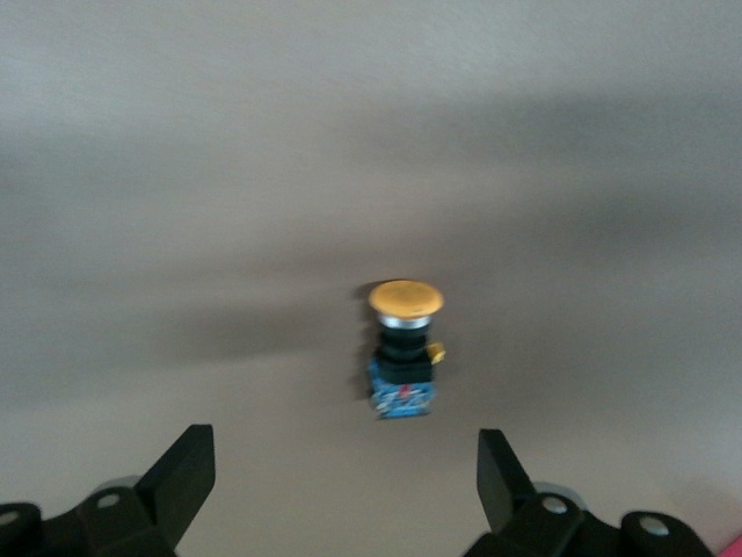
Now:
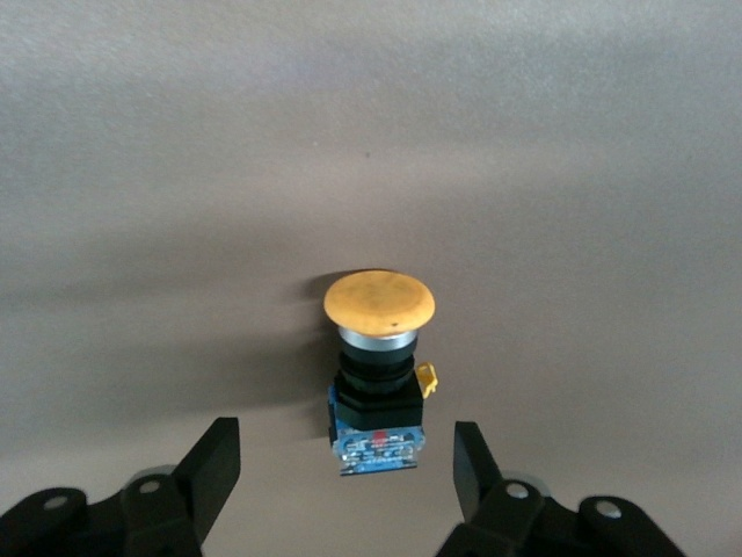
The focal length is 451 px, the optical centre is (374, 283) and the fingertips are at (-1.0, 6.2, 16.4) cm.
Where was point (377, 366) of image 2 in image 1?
[404, 339]
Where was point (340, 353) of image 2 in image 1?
[379, 331]
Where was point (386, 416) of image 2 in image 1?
[410, 374]
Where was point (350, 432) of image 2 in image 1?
[385, 386]
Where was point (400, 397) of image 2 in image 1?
[418, 361]
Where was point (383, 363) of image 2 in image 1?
[407, 337]
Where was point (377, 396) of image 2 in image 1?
[403, 360]
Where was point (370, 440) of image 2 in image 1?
[398, 392]
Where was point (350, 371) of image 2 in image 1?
[387, 343]
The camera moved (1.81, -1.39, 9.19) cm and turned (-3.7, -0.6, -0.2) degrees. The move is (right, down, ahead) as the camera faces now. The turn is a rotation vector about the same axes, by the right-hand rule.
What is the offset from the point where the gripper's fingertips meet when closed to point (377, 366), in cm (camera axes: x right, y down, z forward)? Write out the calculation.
Match in image 1: (404, 339)
Lens distortion: small
With the camera's turn undone = (404, 339) rotated by (3.7, 0.6, 0.2) degrees = (408, 310)
Shift in y = 310 - 366 = -56 px
Pixels from centre = 310 - 283 = 27 px
Depth = (focal length * move down - pixels from centre * move ahead) / shift = (451 * (-1.39) - 27 * 9.19) / (-56) = (-626.89 - 248.13) / (-56) = -875.02 / (-56) = 15.6 cm
Right of the camera = (x - centre x) * depth / focal length = (377 - 374) * 15.6 / 451 = 0.1 cm
Down from the camera = (y - centre y) * depth / focal length = (366 - 283) * 15.6 / 451 = 2.9 cm
From the fingertips = (right, down, depth) - fingertips = (0.1, 2.9, 15.6) - (-1.0, 6.2, 16.4) = (1.1, -3.3, -0.8) cm
Between the fingers? no
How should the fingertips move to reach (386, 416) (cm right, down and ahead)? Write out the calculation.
Match in image 1: (410, 374)
Lens distortion: small
With the camera's turn undone = (410, 374) rotated by (3.7, 0.6, 0.2) degrees = (414, 344)
Shift in y = 344 - 416 = -72 px
Pixels from centre = 344 - 283 = 61 px
Depth = (focal length * move down - pixels from centre * move ahead) / shift = (451 * (-1.39) - 61 * 9.19) / (-72) = (-626.89 - 560.59) / (-72) = -1187.48 / (-72) = 16.5 cm
Right of the camera = (x - centre x) * depth / focal length = (386 - 374) * 16.5 / 451 = 0.4 cm
Down from the camera = (y - centre y) * depth / focal length = (416 - 283) * 16.5 / 451 = 4.9 cm
From the fingertips = (right, down, depth) - fingertips = (0.4, 4.9, 16.5) - (-1.0, 6.2, 16.4) = (1.4, -1.3, 0.1) cm
Between the fingers? maybe
